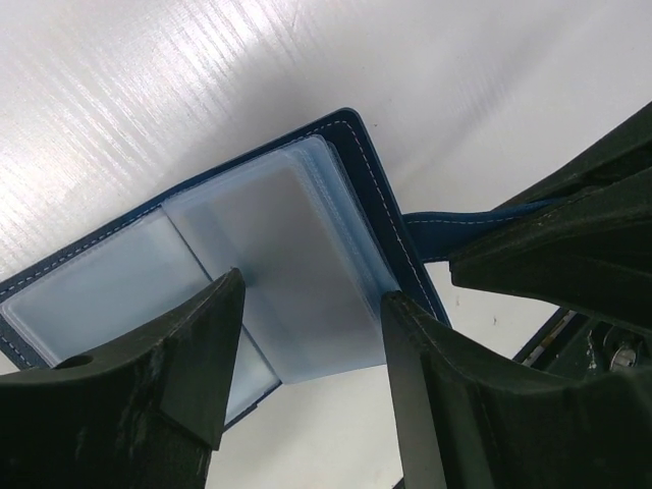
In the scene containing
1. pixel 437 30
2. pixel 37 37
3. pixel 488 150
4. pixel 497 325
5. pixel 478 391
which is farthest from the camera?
pixel 497 325

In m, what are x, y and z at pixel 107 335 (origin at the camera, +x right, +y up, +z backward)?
(-0.085, -0.033, -0.152)

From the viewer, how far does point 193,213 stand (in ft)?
0.473

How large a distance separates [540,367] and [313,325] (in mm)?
206

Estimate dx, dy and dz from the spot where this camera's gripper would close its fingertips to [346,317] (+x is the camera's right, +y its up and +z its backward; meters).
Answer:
(0.013, -0.007, -0.001)

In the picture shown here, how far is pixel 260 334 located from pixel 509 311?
6.54 inches

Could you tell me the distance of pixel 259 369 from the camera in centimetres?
18.0

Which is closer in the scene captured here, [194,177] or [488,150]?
[194,177]

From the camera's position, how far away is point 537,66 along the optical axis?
22.2 centimetres

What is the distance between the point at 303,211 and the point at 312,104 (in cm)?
6.6

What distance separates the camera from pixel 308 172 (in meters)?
0.123

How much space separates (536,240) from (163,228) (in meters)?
0.130

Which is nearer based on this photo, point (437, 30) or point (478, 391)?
point (478, 391)

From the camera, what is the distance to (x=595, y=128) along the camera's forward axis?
25.2cm

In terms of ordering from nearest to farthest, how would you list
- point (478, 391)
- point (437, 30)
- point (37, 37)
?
point (478, 391), point (37, 37), point (437, 30)

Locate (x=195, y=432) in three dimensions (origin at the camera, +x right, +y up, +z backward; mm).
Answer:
(-34, -47, -102)

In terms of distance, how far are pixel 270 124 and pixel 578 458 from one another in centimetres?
15.5

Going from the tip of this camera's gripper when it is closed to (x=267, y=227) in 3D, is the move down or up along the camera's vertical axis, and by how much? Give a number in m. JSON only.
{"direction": "up", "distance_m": 0.026}

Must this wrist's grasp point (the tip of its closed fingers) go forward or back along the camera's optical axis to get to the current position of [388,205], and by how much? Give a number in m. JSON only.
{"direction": "back", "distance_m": 0.023}

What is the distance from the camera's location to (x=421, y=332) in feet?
0.318

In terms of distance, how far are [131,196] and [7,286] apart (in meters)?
0.052

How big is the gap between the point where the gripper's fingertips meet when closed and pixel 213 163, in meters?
0.068

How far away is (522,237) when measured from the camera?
11.2 cm

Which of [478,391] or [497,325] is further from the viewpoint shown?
[497,325]

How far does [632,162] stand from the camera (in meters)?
0.094

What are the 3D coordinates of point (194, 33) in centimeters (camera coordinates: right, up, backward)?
(-5.1, 8.1, -14.9)

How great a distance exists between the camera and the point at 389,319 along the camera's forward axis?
126 mm
